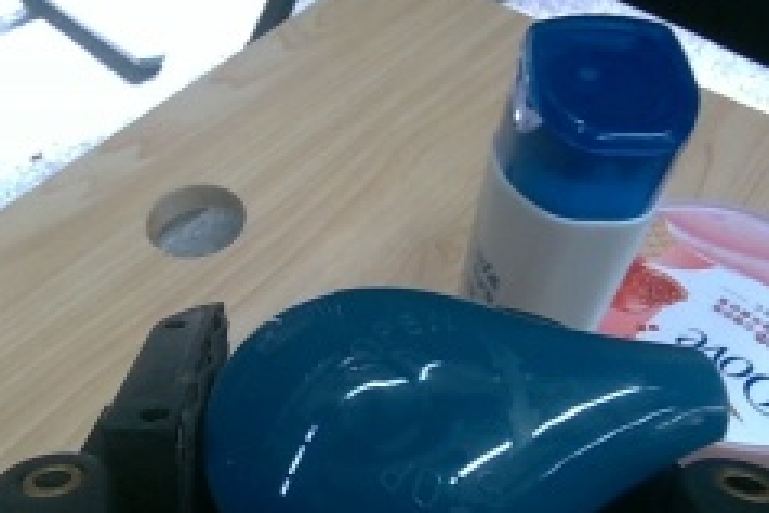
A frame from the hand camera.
Edge to edge, how wide is the blue cap at [595, 131]? Use centimeters. roughly 3.2 centimetres
Is the glossy dark-blue teardrop-shaped cap at [433, 426] or is the blue cap at [595, 131] the farther one from the camera? the blue cap
If I drew a straight line from the glossy dark-blue teardrop-shaped cap at [433, 426] to the blue cap at [595, 131], how long would it be? Use centimeters. roughly 8.2 centimetres
